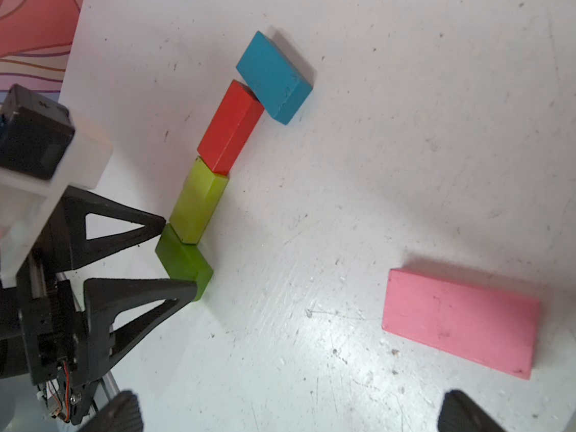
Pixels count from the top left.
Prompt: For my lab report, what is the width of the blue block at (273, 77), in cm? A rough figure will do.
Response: It's about 3 cm across.

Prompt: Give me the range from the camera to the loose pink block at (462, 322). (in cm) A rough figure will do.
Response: I'd estimate 15 cm.

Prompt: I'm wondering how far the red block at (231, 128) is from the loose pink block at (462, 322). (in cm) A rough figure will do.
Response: 19 cm

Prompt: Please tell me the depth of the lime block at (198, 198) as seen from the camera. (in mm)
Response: I'd say 270 mm.

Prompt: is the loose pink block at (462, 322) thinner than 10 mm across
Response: no

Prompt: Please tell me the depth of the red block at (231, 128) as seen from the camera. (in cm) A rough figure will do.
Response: Its depth is about 25 cm.

